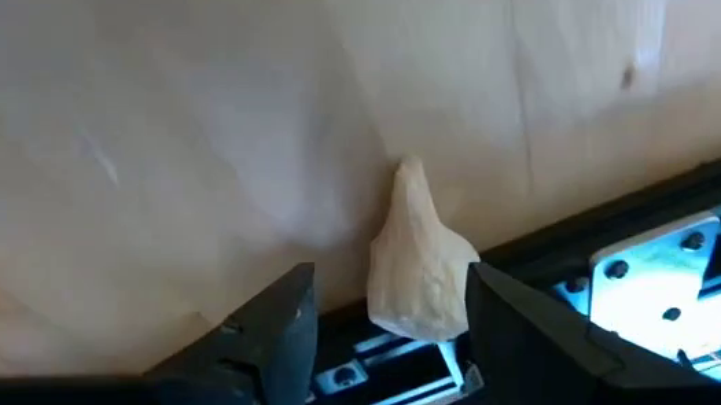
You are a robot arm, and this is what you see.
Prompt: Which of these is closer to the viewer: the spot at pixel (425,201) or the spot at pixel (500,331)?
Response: spot at pixel (500,331)

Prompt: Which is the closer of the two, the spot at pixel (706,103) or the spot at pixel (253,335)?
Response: spot at pixel (253,335)

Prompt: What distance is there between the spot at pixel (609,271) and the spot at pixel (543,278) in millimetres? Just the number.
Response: 27

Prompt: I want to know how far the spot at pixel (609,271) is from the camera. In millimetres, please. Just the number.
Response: 179

